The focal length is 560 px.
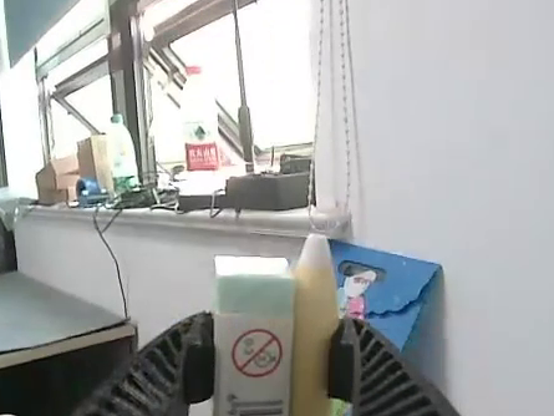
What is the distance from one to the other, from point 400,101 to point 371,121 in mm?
52

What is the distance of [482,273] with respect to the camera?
1.905 ft

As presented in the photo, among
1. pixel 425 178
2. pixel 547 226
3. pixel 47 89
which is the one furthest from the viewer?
pixel 47 89

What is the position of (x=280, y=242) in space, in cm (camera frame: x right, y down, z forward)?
(0.6, 5.6, 91.8)

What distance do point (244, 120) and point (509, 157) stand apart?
2.833 feet

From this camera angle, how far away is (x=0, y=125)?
3.135 metres

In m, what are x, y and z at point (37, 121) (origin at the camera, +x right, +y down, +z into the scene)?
(-1.311, -0.475, 3.172)

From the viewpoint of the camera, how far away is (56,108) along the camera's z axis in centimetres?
288.7

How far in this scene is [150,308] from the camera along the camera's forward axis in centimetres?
141.5

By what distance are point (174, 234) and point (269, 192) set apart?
0.417 m

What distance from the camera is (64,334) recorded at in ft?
4.677

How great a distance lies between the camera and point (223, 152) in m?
1.285

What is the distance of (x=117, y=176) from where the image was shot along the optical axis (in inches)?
80.81

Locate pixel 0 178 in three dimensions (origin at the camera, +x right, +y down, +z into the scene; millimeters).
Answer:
(-1496, -157, 3134)

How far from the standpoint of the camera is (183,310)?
1245 millimetres

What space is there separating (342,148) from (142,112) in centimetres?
141.4

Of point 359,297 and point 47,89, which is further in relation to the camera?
point 47,89

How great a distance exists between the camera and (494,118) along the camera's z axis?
1.880 ft

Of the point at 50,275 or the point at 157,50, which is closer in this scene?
the point at 157,50

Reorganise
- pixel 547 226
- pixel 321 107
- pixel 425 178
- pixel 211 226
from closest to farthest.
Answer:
pixel 547 226 → pixel 425 178 → pixel 321 107 → pixel 211 226

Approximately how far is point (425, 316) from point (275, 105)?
2.457ft

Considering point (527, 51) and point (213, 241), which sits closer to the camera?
point (527, 51)

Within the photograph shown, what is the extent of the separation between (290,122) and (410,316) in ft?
2.215
